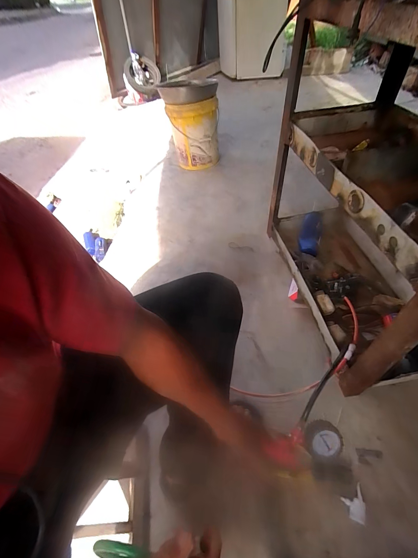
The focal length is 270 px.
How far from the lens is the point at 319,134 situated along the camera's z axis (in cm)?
84.3

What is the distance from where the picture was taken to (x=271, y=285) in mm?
1029

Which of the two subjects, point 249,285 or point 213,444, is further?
point 249,285

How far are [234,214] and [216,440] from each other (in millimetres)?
1101

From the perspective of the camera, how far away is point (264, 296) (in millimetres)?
996

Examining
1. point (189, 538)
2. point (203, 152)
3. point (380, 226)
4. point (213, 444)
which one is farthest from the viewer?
point (203, 152)

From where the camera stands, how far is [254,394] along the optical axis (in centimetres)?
72.8

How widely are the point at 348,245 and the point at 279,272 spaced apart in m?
0.28

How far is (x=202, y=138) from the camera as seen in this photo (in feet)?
5.41

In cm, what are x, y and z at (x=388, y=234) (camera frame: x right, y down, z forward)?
(31.3, -7.7, 46.6)

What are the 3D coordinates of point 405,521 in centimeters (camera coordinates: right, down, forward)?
(41.0, 50.6, 55.9)

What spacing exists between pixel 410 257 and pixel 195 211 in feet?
3.82

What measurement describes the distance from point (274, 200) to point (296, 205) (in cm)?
62.2

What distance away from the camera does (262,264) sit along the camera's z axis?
1.09 metres

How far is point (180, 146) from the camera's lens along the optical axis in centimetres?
173.7

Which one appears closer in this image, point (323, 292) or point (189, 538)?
point (189, 538)

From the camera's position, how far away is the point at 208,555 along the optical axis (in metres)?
0.26

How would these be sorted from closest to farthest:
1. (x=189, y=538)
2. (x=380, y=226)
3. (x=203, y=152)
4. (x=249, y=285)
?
(x=189, y=538)
(x=380, y=226)
(x=249, y=285)
(x=203, y=152)

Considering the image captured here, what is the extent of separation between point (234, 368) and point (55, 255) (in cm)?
71.9

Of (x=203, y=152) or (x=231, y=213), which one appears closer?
(x=231, y=213)

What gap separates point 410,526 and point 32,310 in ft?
2.65

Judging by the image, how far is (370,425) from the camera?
732 millimetres

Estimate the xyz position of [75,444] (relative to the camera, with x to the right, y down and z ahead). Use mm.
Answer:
(-215, 267, 431)
